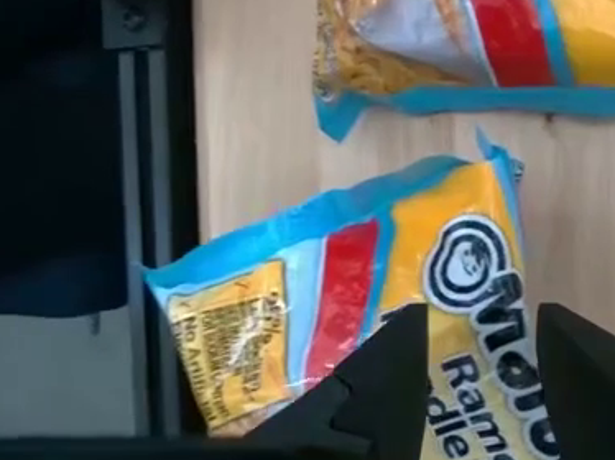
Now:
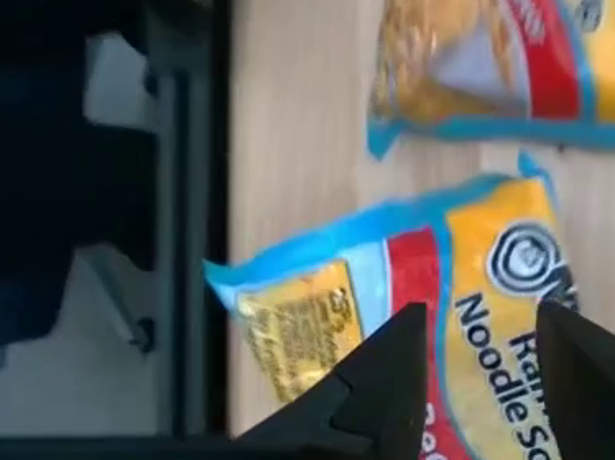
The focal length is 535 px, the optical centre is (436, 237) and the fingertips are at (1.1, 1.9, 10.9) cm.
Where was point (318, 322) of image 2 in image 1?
[246, 331]
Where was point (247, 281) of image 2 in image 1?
[185, 283]
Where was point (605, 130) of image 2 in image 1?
[591, 95]
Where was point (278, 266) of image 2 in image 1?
[216, 267]
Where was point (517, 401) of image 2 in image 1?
[455, 434]
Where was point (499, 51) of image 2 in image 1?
[442, 4]
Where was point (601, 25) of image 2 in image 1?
out of view
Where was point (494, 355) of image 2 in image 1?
[428, 380]
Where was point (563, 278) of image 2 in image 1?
[508, 288]
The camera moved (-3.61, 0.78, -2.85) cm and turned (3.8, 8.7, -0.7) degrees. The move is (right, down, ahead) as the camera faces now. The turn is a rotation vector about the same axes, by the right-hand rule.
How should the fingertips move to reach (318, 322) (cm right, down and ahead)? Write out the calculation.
In image 1: (246, 331)
Lens distortion: small
Corrected for the turn = (246, 331) rotated by (-3.8, -8.7, 0.7) degrees = (143, 373)
Parallax in x = 143 − 318 = -175 px
Pixels from centre = 143 − 436 = -293 px
Depth = (focal length × move right − pixels from centre × move ahead) ÷ parallax = (535 × (-3.61) − (-293) × (-2.85)) ÷ (-175) = (-1931.35 − 835.05) ÷ (-175) = -2766.4 ÷ (-175) = 15.8 cm
Right of the camera = (x − centre x) × depth ÷ focal length = (318 − 436) × 15.8 ÷ 535 = -3.5 cm
Down from the camera = (y − centre y) × depth ÷ focal length = (322 − 237) × 15.8 ÷ 535 = 2.5 cm
Offset = (right, down, depth) − fingertips = (-3.5, 2.5, 15.8) − (1.1, 1.9, 10.9) = (-4.6, 0.6, 4.9) cm
Would closing now pinch that exact spot? no
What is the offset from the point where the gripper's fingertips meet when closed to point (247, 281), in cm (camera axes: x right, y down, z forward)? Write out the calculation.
In image 1: (185, 283)
Lens distortion: small
Corrected for the turn = (185, 283) rotated by (-3.8, -8.7, 0.7) degrees = (74, 321)
Parallax in x = 74 − 247 = -173 px
Pixels from centre = 74 − 436 = -362 px
Depth = (focal length × move right − pixels from centre × move ahead) ÷ parallax = (535 × (-3.61) − (-362) × (-2.85)) ÷ (-173) = (-1931.35 − 1031.7) ÷ (-173) = -2963.05 ÷ (-173) = 17.1 cm
Right of the camera = (x − centre x) × depth ÷ focal length = (247 − 436) × 17.1 ÷ 535 = -6.0 cm
Down from the camera = (y − centre y) × depth ÷ focal length = (281 − 237) × 17.1 ÷ 535 = 1.4 cm
Offset = (right, down, depth) − fingertips = (-6.0, 1.4, 17.1) − (1.1, 1.9, 10.9) = (-7.1, -0.5, 6.2) cm
Would closing now pinch that exact spot? no
